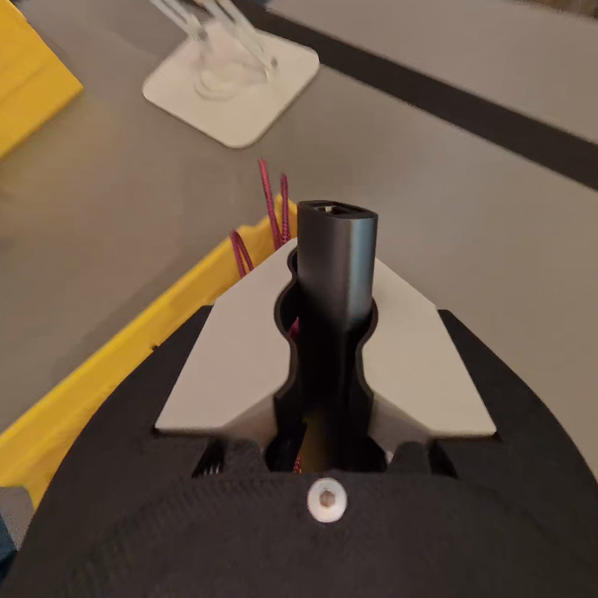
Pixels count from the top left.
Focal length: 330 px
How far is pixel (122, 158) from me, looking through this camera? Reply in plain English.
Pixel (122, 158) sits about 0.442 metres away.

How far is pixel (44, 391) from me, looking through this camera? Reply in plain English.
Pixel (44, 391) sits about 0.367 metres away.

How far is pixel (567, 9) from me, looking through this camera? Reply in plain English.
Pixel (567, 9) sits about 1.063 metres away.

How far is pixel (148, 1) from me, looking through this camera? Reply in plain English.
Pixel (148, 1) sits about 0.545 metres away.

How far is pixel (96, 195) from me, looking through this camera? Reply in plain English.
Pixel (96, 195) sits about 0.434 metres away.

How far is pixel (88, 107) from me, looking through this camera? Reply in plain English.
Pixel (88, 107) sits about 0.498 metres away.

What's the distance to pixel (396, 270) from the camera position? Reply in plain English.
About 0.293 metres.

